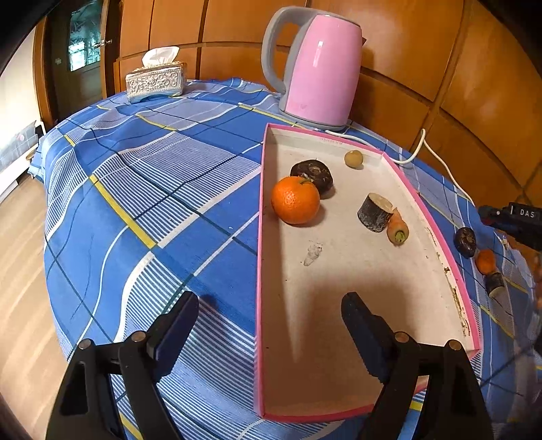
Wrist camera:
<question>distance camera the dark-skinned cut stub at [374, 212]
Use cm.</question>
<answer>About 17.8 cm from the camera.</answer>
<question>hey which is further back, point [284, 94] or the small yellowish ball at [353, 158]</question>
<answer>Point [284, 94] sits farther back.</answer>
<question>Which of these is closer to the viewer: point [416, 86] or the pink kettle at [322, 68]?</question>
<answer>Pretty sure it's the pink kettle at [322, 68].</answer>
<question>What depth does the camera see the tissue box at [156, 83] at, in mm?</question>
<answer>Maybe 389 mm.</answer>
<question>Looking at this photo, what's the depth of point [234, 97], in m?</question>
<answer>Somewhere near 0.430 m.</answer>
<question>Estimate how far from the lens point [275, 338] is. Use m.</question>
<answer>0.115 m.</answer>
